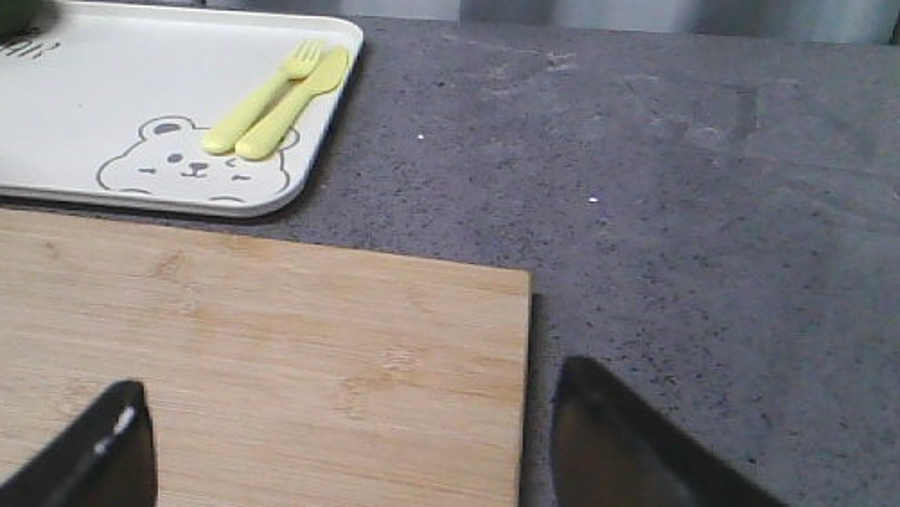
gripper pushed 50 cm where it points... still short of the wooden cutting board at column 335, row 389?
no

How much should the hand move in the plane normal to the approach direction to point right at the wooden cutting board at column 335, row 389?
left 0.8 cm, then down 12.9 cm

